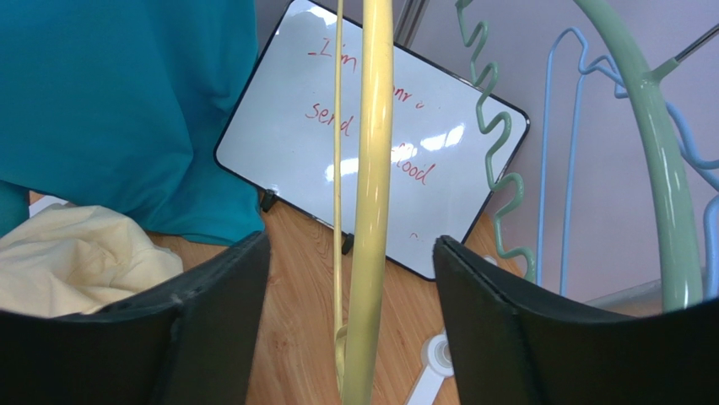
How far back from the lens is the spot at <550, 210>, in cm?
56.1
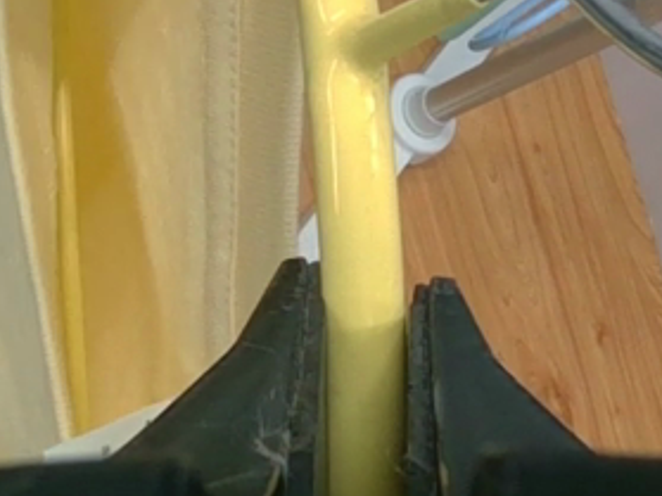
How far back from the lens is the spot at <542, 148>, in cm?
77.4
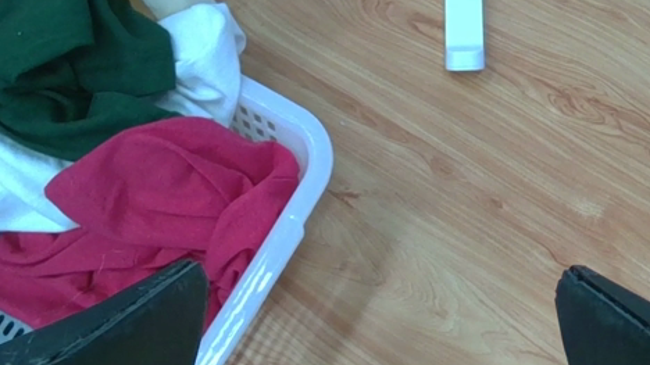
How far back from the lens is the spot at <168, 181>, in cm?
34.7
